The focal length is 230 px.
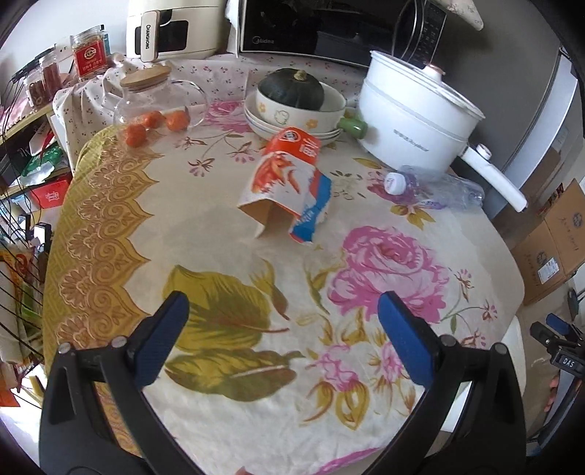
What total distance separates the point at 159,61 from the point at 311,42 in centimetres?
31.2

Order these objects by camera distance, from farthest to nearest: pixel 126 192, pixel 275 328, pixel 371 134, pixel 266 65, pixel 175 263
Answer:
pixel 266 65 → pixel 371 134 → pixel 126 192 → pixel 175 263 → pixel 275 328

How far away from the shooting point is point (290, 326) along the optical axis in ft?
0.627

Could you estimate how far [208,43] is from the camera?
355 mm

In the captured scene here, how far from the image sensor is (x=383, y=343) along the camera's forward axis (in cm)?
18.7

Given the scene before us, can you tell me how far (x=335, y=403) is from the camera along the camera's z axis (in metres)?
0.151

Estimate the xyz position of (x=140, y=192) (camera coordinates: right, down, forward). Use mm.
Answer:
(-189, -51, 254)

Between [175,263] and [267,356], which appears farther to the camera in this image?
[175,263]

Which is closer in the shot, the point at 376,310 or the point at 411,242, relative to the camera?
the point at 376,310

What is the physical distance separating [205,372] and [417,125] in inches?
15.59

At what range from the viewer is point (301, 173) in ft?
0.680

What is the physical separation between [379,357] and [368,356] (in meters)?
0.012

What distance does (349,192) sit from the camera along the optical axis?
0.991 feet

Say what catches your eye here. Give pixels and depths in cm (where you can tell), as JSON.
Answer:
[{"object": "empty clear plastic bottle", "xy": [434, 188]}, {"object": "dark squash", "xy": [290, 90], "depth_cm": 27.7}, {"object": "flowered tablecloth", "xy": [226, 263], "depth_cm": 21.9}, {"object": "microwave", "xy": [314, 29]}, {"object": "glass jar", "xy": [154, 98]}]

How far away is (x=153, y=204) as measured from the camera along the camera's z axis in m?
0.246

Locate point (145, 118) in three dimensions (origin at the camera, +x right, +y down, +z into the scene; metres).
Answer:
(-0.248, -0.201, 0.314)

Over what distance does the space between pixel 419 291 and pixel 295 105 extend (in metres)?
0.295

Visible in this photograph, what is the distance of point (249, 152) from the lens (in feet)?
1.064
